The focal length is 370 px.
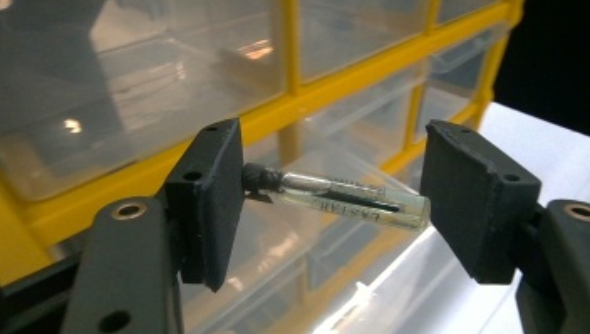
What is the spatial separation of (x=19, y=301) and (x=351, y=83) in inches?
7.00

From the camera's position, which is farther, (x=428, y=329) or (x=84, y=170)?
(x=428, y=329)

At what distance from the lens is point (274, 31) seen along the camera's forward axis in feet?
0.546

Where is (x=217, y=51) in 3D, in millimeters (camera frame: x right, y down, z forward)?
(-32, -48, 154)

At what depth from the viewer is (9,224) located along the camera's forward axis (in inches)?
4.64

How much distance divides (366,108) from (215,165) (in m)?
0.154

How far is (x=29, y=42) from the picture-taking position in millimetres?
114

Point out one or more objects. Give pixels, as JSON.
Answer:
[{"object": "small clear vial", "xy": [349, 203]}]

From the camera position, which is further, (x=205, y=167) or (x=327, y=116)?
(x=327, y=116)

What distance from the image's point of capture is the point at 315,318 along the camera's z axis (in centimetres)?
31.1

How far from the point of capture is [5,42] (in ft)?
0.364

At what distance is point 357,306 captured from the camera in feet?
1.056

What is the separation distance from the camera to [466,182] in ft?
0.289

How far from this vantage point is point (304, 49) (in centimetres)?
18.3

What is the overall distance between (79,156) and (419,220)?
11.9 cm

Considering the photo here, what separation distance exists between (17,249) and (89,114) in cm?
5.0

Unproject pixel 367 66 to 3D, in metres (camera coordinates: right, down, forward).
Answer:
(0.043, -0.059, 0.215)

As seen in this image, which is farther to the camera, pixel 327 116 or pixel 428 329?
pixel 428 329
